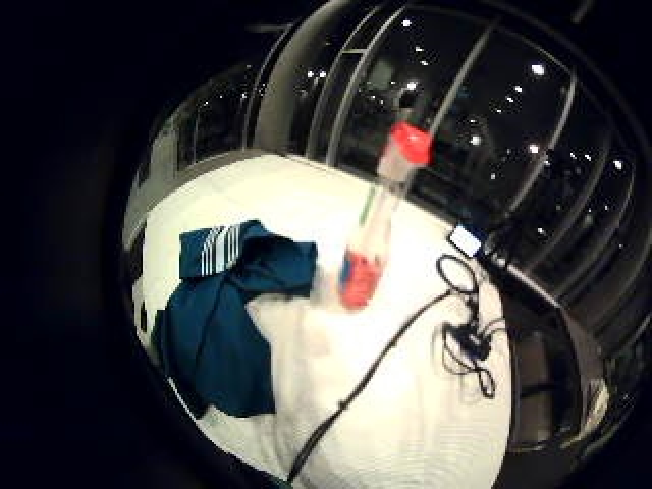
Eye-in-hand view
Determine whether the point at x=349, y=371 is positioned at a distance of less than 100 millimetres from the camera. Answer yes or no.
no

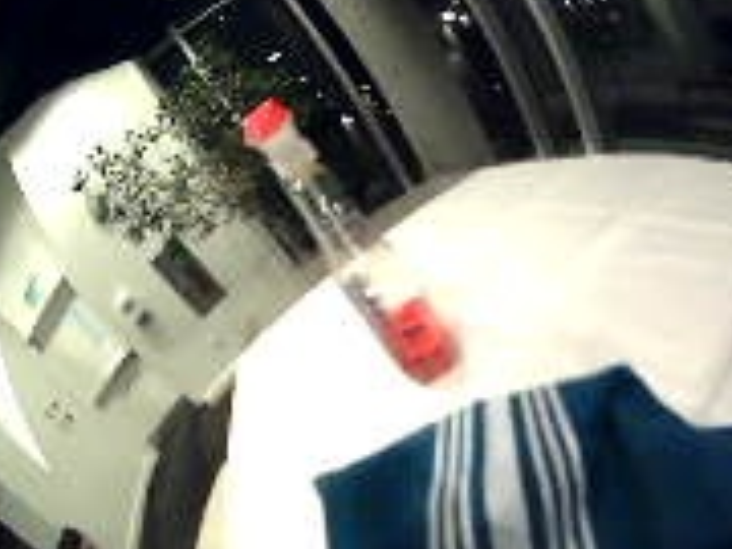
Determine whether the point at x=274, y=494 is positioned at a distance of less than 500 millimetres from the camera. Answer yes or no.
yes

